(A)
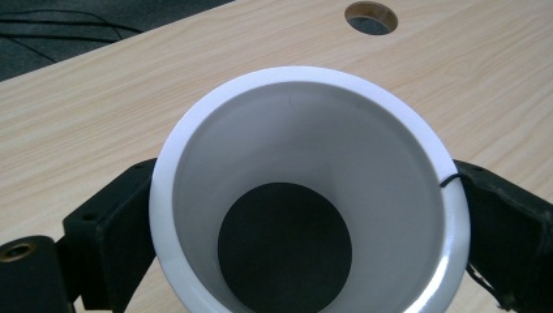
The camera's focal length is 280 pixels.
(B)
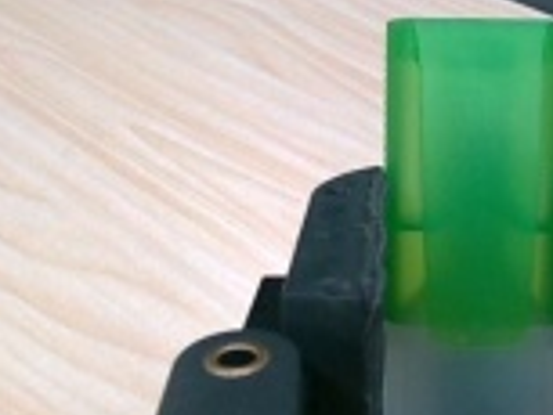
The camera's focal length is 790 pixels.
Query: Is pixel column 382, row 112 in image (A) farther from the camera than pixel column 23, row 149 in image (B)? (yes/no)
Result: No
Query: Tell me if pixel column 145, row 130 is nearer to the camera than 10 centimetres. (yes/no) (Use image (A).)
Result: No
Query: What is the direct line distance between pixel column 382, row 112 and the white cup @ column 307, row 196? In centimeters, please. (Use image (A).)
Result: Approximately 6.5 centimetres
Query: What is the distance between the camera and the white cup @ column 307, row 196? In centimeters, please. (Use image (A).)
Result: Approximately 14.5 centimetres
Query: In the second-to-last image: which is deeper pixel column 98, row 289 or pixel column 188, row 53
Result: Pixel column 188, row 53
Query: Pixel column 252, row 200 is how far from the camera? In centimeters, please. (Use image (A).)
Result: Approximately 14.3 centimetres
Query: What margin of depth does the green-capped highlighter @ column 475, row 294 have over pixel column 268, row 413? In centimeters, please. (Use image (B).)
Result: Approximately 2.4 centimetres
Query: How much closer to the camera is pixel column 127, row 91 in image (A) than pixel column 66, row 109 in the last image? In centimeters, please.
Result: 13.9 centimetres
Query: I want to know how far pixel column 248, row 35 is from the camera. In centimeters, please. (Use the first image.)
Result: Approximately 24.7 centimetres
